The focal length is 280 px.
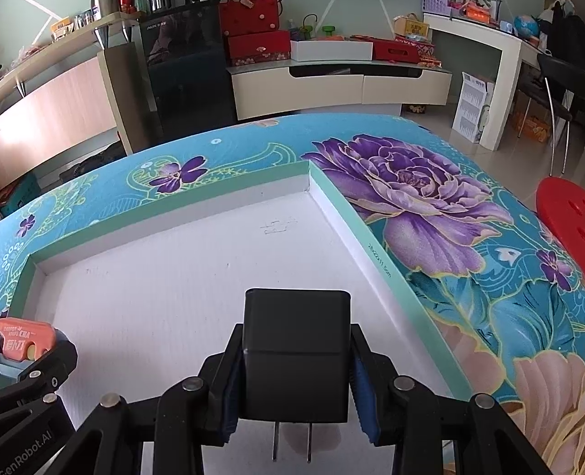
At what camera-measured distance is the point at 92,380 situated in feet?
0.427

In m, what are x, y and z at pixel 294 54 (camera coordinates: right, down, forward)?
(0.006, -0.899, 1.154)

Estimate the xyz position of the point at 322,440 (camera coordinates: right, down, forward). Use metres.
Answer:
(0.015, 0.099, 0.110)

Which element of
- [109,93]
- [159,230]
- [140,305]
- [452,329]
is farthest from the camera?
[109,93]

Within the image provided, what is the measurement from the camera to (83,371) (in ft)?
0.440

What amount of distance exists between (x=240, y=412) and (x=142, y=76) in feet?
4.927

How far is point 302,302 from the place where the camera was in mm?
102

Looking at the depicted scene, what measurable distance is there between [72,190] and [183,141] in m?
0.173

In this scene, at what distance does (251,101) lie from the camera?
115.1 cm

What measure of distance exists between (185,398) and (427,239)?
0.198 metres

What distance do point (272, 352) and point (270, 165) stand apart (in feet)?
0.729

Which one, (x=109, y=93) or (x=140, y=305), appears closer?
(x=140, y=305)

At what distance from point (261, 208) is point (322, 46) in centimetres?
125.9

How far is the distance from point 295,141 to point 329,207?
0.135 meters

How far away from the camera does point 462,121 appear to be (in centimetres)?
133.6

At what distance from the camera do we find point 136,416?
2.39 inches

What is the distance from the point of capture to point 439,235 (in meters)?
0.203

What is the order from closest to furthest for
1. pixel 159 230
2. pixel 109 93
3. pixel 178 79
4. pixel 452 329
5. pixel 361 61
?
1. pixel 452 329
2. pixel 159 230
3. pixel 109 93
4. pixel 178 79
5. pixel 361 61

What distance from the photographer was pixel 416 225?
212mm

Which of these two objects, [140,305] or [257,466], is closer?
[257,466]

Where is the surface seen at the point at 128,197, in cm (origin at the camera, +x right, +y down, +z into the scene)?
(-18.0, -4.8, 26.6)

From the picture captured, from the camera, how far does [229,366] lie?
0.083 metres

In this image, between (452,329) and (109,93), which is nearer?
(452,329)
